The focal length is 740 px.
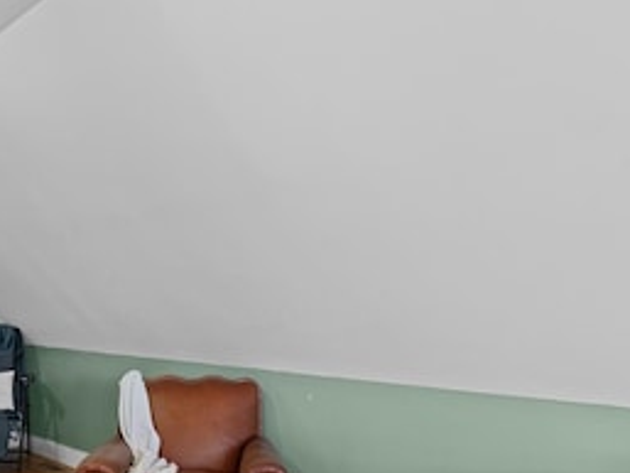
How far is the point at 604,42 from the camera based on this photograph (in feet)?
6.87

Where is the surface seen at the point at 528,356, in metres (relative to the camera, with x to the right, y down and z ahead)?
(0.79, 0.47, 2.99)

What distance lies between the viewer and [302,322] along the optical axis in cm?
357

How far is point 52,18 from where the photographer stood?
2.97 metres

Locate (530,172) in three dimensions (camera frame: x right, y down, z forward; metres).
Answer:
(0.64, -0.18, 2.46)

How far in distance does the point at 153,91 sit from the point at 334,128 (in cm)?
79

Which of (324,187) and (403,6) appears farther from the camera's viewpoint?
(324,187)

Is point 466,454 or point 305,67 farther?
point 466,454

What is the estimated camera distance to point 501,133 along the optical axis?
241cm

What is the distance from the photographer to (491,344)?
9.99ft

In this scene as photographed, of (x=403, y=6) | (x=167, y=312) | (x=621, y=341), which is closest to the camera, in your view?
(x=403, y=6)

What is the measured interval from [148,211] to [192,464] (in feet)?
4.30

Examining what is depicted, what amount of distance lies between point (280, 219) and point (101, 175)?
104cm

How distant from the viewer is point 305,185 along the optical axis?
9.64 feet

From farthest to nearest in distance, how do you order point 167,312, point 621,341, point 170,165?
point 167,312
point 170,165
point 621,341

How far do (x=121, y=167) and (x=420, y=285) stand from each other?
150 centimetres

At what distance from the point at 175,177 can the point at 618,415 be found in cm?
200

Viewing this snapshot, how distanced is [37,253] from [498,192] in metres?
3.15

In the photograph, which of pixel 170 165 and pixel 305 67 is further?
pixel 170 165

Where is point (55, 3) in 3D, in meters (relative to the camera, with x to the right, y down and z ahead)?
(-1.03, -0.91, 2.89)

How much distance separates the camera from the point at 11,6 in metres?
2.95

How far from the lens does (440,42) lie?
2.29m

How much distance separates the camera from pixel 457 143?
2.50m
